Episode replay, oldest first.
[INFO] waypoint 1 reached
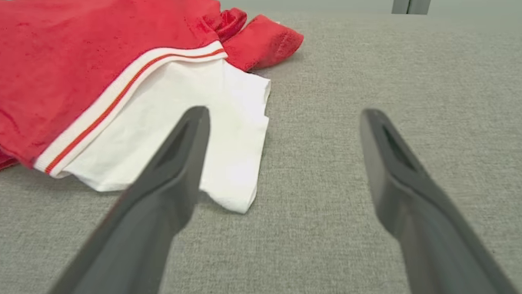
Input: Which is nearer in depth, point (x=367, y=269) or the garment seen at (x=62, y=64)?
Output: Point (x=367, y=269).
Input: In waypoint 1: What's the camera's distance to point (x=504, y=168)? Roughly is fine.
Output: Roughly 10 inches.
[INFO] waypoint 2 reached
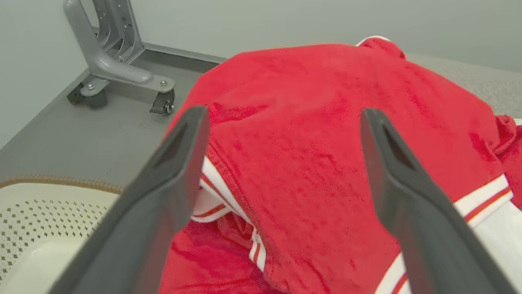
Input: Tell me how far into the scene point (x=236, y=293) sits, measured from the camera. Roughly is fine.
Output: Roughly 10 inches.
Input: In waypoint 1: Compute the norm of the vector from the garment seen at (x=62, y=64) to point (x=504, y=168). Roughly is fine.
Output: Roughly 12 inches.
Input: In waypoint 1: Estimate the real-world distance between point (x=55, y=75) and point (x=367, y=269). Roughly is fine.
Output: Roughly 9 inches.
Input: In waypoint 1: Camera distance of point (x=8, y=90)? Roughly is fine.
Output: Roughly 9 inches.
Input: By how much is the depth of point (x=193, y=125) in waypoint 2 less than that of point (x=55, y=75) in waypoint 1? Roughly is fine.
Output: 6 inches.
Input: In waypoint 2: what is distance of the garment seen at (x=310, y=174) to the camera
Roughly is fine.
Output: Roughly 9 inches.
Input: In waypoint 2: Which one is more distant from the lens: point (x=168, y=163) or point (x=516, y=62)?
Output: Point (x=516, y=62).
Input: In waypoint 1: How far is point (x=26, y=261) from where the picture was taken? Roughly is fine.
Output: Roughly 8 inches.
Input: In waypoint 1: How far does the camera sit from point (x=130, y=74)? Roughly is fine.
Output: Roughly 10 inches.
